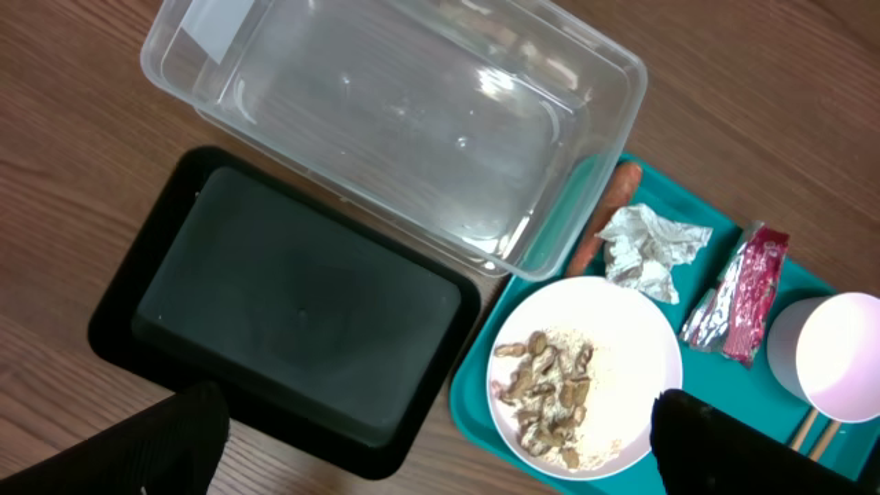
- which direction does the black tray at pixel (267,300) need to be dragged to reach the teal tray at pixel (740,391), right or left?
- right
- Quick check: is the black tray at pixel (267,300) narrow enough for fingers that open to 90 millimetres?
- no
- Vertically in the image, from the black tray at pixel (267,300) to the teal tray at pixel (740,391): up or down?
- down
